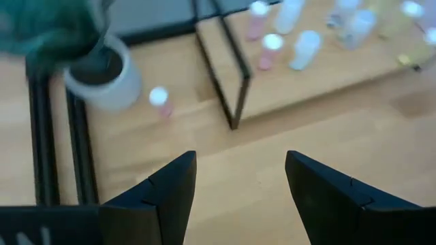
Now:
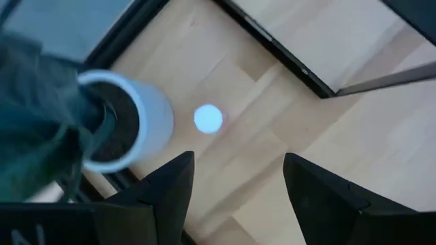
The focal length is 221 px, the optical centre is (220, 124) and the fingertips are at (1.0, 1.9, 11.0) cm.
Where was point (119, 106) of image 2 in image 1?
[112, 64]
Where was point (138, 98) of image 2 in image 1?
[126, 69]
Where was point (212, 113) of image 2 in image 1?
[162, 93]
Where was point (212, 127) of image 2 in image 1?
[158, 102]
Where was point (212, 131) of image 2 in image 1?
[158, 104]
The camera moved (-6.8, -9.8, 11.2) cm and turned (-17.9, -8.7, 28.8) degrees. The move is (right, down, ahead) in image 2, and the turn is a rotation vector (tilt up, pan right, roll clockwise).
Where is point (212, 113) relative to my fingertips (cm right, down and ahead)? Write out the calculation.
Match in image 1: (162, 93)
Lens distortion: small
With the camera's turn undone = (162, 93) rotated by (17.9, 8.7, -28.8) degrees = (167, 49)
Parallax in y = 49 - 113 = -64 px
Pixels from centre = 49 - 124 = -75 px
Depth = (focal length · move down - pixels from centre · move ahead) / parallax = (221 · (-9.8) - (-75) · 11.2) / (-64) = (-2165.8 - (-840)) / (-64) = -1325.8 / (-64) = 20.7 cm
Right of the camera = (x - centre x) · depth / focal length = (212 - 220) · 20.7 / 221 = -0.7 cm
Down from the camera = (y - centre y) · depth / focal length = (113 - 124) · 20.7 / 221 = -1.0 cm
From the fingertips = (right, down, depth) - fingertips = (-0.7, -1.0, 20.7) - (1.0, 1.9, 11.0) = (-1.7, -2.9, 9.7) cm
Between the fingers? no
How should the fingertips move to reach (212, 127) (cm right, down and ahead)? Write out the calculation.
Match in image 1: (158, 102)
Lens distortion: small
With the camera's turn undone = (158, 102) rotated by (17.9, 8.7, -28.8) degrees = (169, 59)
Parallax in y = 59 - 127 = -68 px
Pixels from centre = 59 - 124 = -65 px
Depth = (focal length · move down - pixels from centre · move ahead) / parallax = (221 · (-9.8) - (-65) · 11.2) / (-68) = (-2165.8 - (-728)) / (-68) = -1437.8 / (-68) = 21.1 cm
Right of the camera = (x - centre x) · depth / focal length = (212 - 220) · 21.1 / 221 = -0.8 cm
Down from the camera = (y - centre y) · depth / focal length = (127 - 124) · 21.1 / 221 = 0.3 cm
From the fingertips = (right, down, depth) - fingertips = (-0.8, 0.3, 21.1) - (1.0, 1.9, 11.0) = (-1.8, -1.6, 10.1) cm
Between the fingers? no
